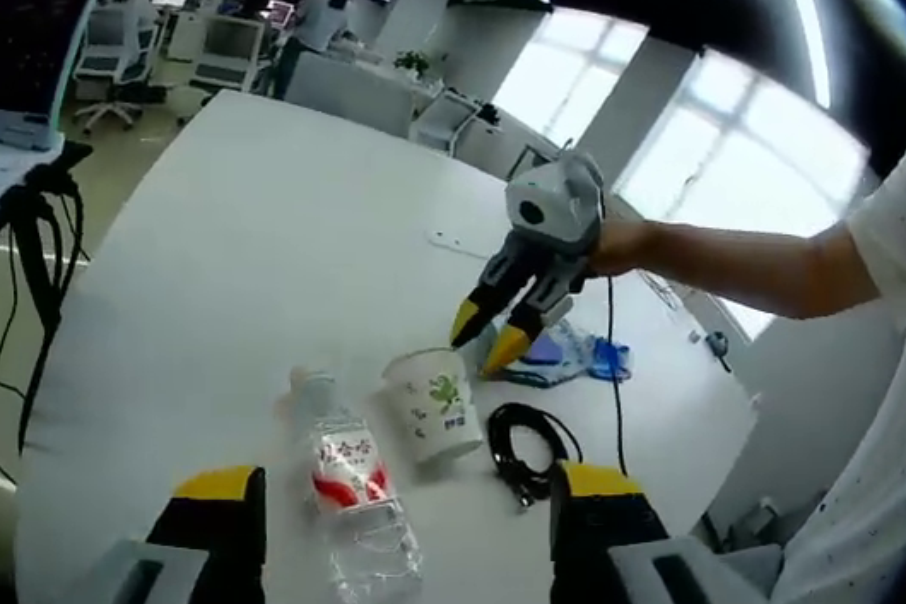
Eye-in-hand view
[request] How long is the paper cup, measured along its longest visible side, in inches? Just the number.
[reply] 3.3
[request] Judging by the image, how wide do you think the paper cup is, in inches? Just the number.
[reply] 2.3
[request] Can you tell me which is farther away, the paper cup or the plastic bottle?
[reply] paper cup
